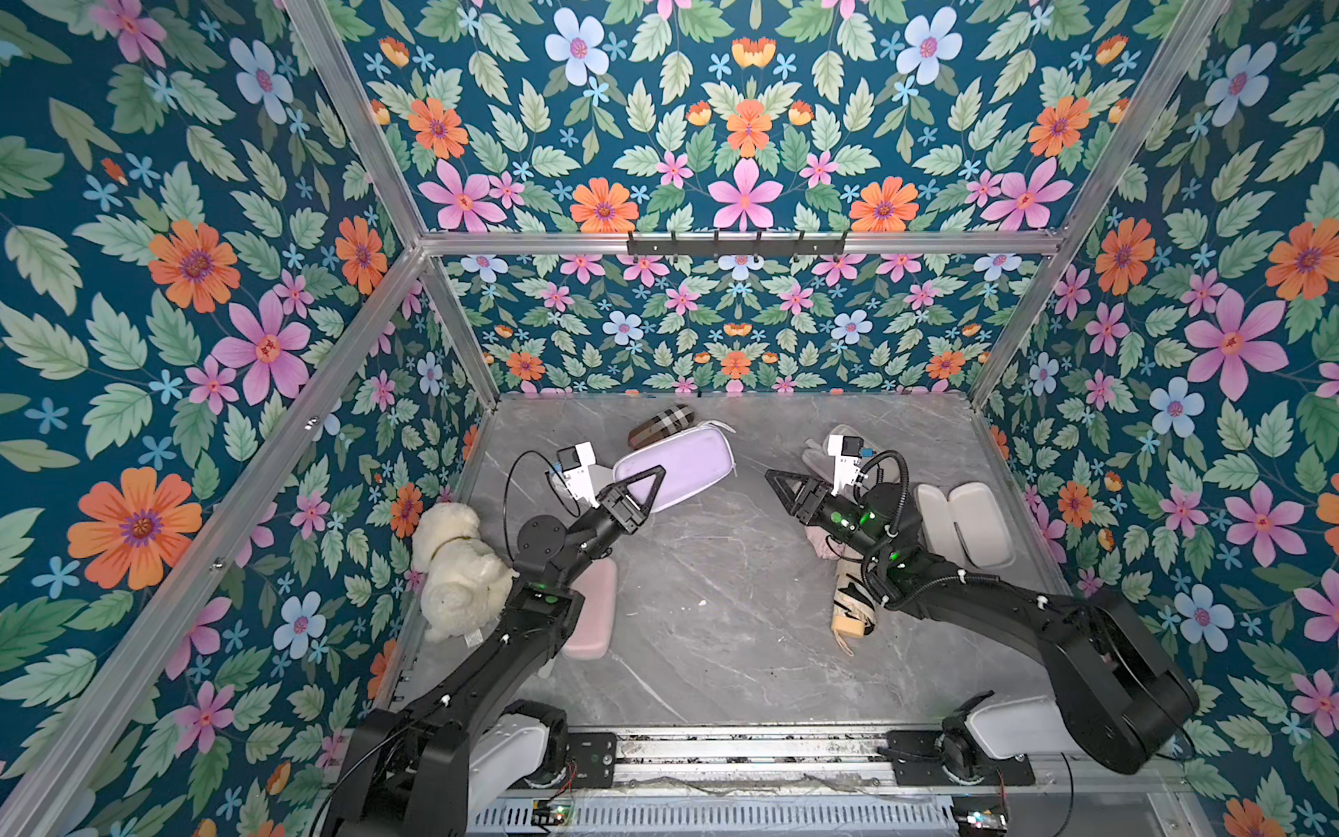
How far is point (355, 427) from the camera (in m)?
0.82
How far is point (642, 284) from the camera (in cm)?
104.1
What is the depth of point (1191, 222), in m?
0.72
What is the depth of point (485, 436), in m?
1.23
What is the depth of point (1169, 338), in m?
0.76
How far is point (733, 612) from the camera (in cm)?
89.9
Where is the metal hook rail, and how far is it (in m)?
(672, 247), 0.936 m
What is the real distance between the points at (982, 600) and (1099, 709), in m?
0.13
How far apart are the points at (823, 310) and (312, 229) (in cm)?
88.8
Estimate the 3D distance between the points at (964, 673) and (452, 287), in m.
1.19
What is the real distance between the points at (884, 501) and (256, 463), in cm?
77.4
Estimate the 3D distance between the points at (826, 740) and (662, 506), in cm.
44.0
